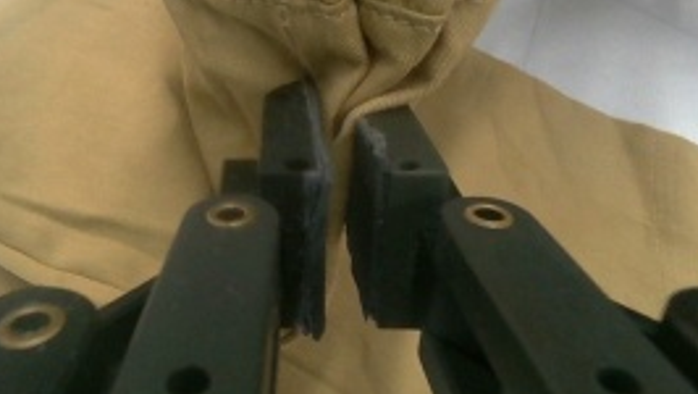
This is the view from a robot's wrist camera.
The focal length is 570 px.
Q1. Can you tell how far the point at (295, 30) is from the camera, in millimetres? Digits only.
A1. 100

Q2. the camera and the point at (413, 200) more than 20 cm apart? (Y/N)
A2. N

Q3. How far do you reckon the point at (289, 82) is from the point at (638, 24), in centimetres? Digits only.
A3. 20.4

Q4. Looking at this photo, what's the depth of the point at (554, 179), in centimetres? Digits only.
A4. 19.8

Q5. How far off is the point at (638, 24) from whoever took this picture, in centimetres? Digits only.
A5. 25.4

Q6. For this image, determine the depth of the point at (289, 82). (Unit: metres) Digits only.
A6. 0.109

